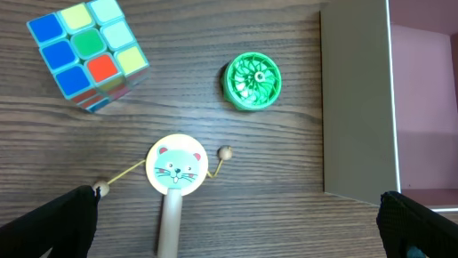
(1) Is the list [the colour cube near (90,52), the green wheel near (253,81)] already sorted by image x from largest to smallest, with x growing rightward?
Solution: no
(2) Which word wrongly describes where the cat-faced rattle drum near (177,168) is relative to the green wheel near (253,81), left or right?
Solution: right
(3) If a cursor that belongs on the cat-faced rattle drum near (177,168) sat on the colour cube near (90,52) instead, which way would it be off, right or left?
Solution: left
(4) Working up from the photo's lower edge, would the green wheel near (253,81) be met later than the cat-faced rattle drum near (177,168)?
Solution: yes
